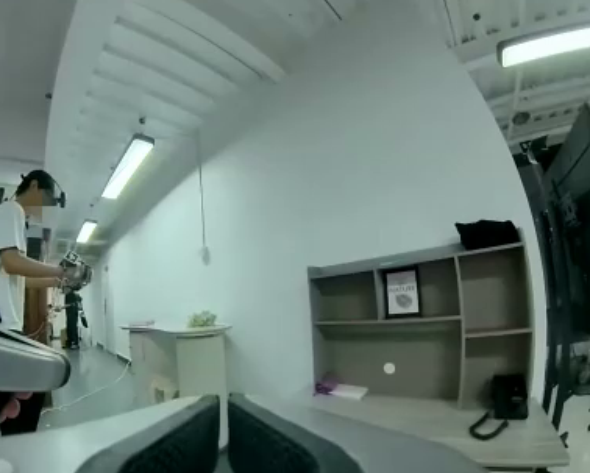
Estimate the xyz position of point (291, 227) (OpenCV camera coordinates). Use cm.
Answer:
(-2.2, -5.6, 142.9)

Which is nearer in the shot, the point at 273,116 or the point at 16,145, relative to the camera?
the point at 273,116

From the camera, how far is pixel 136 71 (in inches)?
55.89

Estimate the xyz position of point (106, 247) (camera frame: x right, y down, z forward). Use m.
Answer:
(-3.862, 0.100, 3.889)

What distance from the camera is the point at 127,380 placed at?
77.71 inches

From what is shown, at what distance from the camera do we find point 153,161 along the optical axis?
8.384 feet

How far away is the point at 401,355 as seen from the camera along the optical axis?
96.6 cm

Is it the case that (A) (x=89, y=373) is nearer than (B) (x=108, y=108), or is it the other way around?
(B) (x=108, y=108)

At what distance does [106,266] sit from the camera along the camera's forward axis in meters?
3.79

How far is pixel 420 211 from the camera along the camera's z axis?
3.473 ft

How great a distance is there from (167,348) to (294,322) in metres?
0.99

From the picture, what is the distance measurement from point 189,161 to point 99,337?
4.37 m

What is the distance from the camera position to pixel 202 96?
6.224ft

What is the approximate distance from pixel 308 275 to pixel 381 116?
35.04 inches

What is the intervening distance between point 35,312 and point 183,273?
1.49 m

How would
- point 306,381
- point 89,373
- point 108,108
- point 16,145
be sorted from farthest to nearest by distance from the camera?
point 16,145, point 89,373, point 108,108, point 306,381

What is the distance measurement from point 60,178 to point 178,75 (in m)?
1.91

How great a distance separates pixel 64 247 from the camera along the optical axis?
331.2 centimetres

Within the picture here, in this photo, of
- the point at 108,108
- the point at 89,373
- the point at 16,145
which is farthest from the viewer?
the point at 16,145

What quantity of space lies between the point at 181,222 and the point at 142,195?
136.3cm

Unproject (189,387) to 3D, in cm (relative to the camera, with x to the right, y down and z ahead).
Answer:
(-55.1, 85.1, 105.3)

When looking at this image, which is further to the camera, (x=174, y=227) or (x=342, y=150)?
(x=174, y=227)

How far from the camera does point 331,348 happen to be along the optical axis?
1.15m
